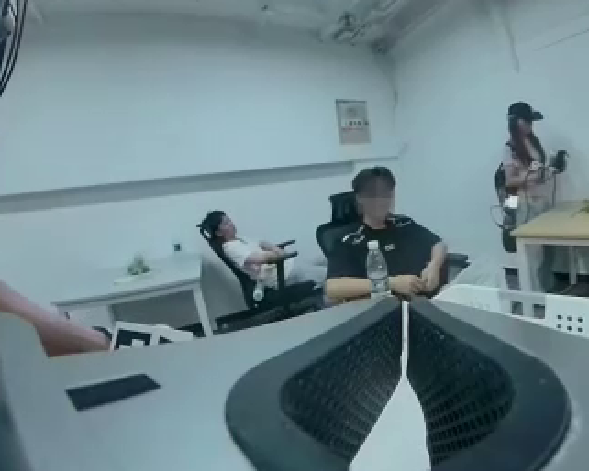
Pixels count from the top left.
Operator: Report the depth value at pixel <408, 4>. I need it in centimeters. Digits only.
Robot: 233.5
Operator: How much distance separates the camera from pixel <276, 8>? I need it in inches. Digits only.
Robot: 89.0
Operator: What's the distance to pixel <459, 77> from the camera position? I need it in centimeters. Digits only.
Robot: 211.8
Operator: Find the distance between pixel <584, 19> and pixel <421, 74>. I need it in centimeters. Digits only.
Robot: 187.8
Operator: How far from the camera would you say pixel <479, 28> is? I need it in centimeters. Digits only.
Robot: 171.4
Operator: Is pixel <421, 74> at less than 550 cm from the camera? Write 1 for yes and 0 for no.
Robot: 1
